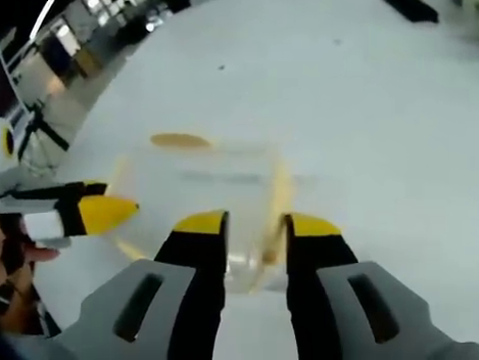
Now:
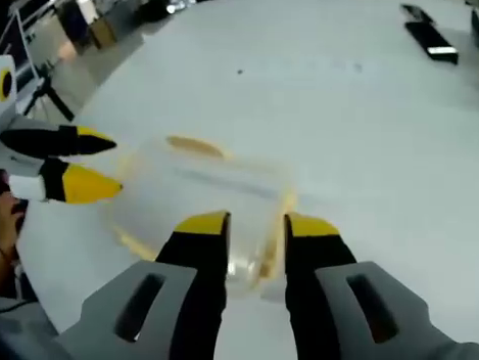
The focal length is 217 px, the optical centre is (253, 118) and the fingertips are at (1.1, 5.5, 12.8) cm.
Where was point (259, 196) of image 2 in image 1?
[255, 184]
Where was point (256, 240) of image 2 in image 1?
[255, 230]
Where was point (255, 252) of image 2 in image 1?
[255, 241]
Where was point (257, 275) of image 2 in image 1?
[261, 264]
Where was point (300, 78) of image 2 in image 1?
[282, 62]
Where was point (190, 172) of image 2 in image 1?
[182, 169]
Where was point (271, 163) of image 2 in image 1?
[261, 148]
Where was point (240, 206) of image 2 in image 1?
[237, 198]
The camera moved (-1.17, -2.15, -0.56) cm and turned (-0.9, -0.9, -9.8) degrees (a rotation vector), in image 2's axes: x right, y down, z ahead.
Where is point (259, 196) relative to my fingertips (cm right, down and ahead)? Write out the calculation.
Match in image 1: (255, 184)
Lens distortion: too large to triangulate
Depth ~ 22.2 cm
Right of the camera ~ 0.7 cm
Down from the camera ~ 8.4 cm
From the fingertips = (right, down, depth) - fingertips = (0.7, 8.4, 22.2) - (1.1, 5.5, 12.8) = (-0.4, 2.9, 9.4) cm
If I closed now, would that point be between the fingertips? no
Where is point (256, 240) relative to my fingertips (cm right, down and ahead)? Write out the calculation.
Match in image 1: (255, 230)
Lens distortion: too large to triangulate
Depth ~ 18.9 cm
Right of the camera ~ 0.3 cm
Down from the camera ~ 12.0 cm
From the fingertips = (right, down, depth) - fingertips = (0.3, 12.0, 18.9) - (1.1, 5.5, 12.8) = (-0.8, 6.5, 6.1) cm
If I closed now, would that point be between the fingertips? no
